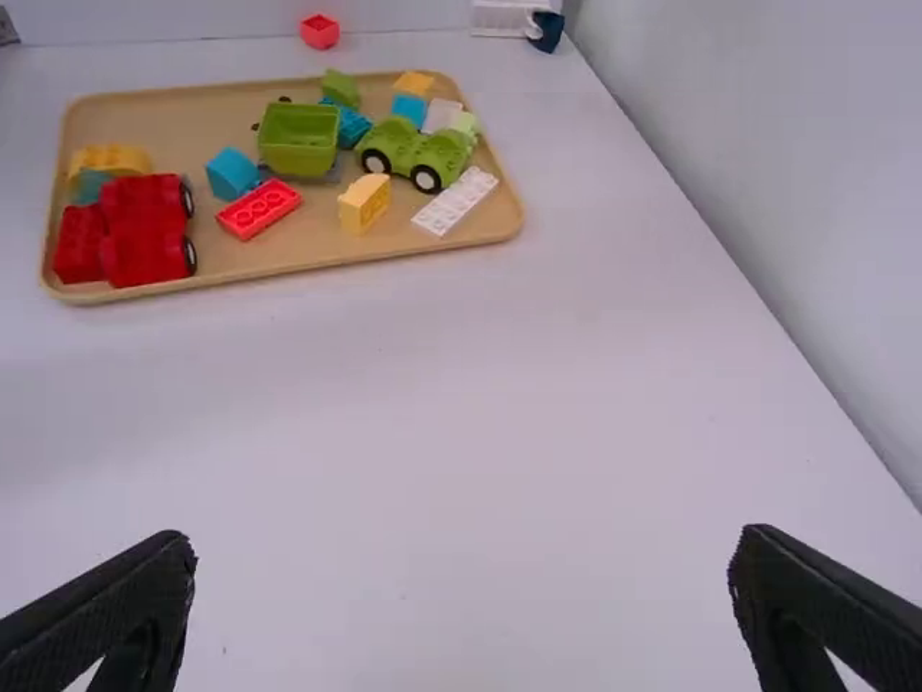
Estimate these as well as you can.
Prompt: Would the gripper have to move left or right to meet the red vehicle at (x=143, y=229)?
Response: left

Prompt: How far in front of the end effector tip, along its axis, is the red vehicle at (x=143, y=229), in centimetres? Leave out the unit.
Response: 33.8

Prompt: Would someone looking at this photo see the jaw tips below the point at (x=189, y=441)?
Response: yes

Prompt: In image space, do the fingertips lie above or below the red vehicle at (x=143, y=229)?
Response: below

